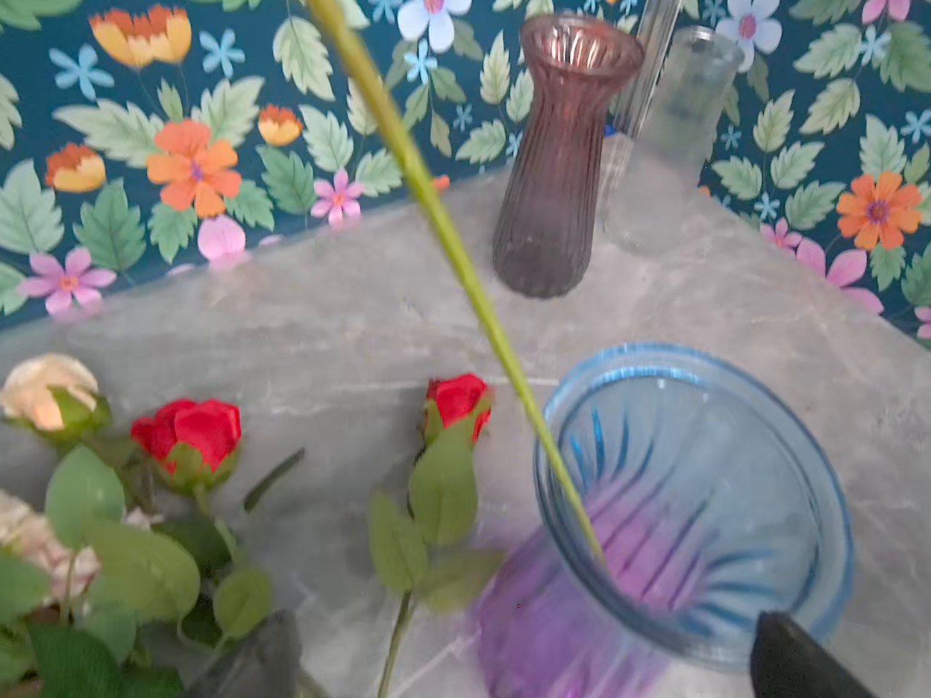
[request] Trimming the image from the top edge downward, which of the vase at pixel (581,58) or the red rose at pixel (456,394) stays visible longer?
[reply] the red rose
[request] To bring the vase within the gripper's grasp, should the gripper travel toward the camera image's left side?
[reply] no
